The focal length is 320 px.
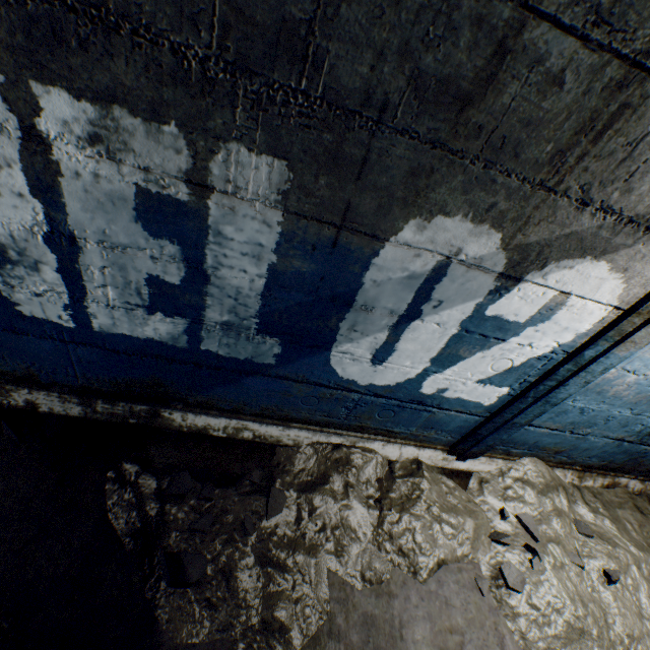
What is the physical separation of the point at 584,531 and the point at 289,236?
9.65 feet

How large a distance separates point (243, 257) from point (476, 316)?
1.07 m

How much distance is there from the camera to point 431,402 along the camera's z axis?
200 centimetres

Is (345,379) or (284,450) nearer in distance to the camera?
(345,379)

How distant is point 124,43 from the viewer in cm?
83

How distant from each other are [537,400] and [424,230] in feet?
4.49

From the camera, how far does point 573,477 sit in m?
2.70

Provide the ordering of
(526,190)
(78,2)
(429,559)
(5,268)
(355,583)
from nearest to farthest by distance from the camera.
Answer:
(78,2)
(526,190)
(5,268)
(355,583)
(429,559)

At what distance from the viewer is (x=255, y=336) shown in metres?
1.58

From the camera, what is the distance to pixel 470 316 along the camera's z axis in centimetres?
149

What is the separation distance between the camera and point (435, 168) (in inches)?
40.9

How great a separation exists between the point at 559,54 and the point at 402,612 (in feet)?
8.07

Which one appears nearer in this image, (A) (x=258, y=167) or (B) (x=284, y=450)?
(A) (x=258, y=167)

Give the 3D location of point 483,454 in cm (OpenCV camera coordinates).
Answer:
(121, 98, 247)

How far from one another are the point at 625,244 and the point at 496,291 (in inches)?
18.3

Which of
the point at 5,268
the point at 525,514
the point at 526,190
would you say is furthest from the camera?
the point at 525,514

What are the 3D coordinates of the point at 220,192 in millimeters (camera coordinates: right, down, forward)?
(-350, -446, 1093)

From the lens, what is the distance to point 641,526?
2.58 meters

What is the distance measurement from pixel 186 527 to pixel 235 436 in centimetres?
55

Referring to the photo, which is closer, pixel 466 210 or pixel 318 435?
pixel 466 210

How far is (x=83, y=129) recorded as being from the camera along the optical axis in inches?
37.9

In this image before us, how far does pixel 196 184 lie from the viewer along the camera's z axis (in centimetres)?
107

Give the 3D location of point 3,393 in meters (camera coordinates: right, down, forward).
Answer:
(-1.81, 0.39, 1.83)
